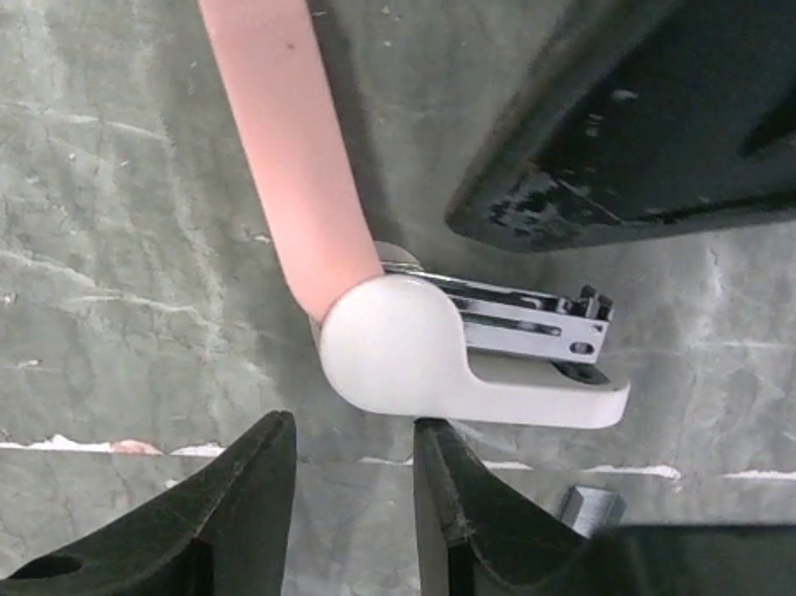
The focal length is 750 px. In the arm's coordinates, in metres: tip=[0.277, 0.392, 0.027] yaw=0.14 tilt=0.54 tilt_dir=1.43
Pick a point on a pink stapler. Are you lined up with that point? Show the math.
Pink stapler: at (447, 348)
Where the gripper would land: (344, 398)
Error right in the picture ~ 0.014 m
Error up in the picture ~ 0.022 m
Picture right, in the arm's axes = (cos(yaw), sin(yaw)) = (cos(0.14), sin(0.14)) = (0.990, 0.140)
Picture up, in the arm's axes = (-sin(yaw), cos(yaw)) = (-0.140, 0.990)
Move = error right * picture right + error up * picture up = 0.014 * (0.990, 0.140) + 0.022 * (-0.140, 0.990) = (0.011, 0.024) m
New position = tip + move = (0.277, 0.392) + (0.011, 0.024) = (0.288, 0.416) m
Distance to move = sqrt(0.011**2 + 0.024**2) = 0.026 m
Lined up (within 0.02 m)? 0.026 >= 0.02, so no
